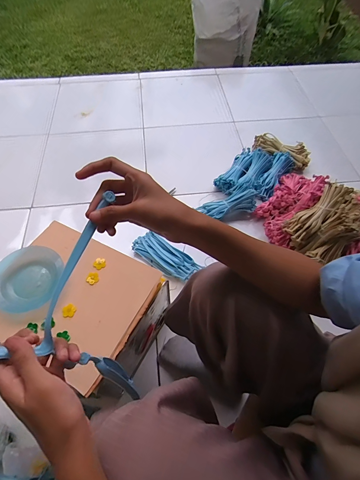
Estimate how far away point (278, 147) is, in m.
0.996
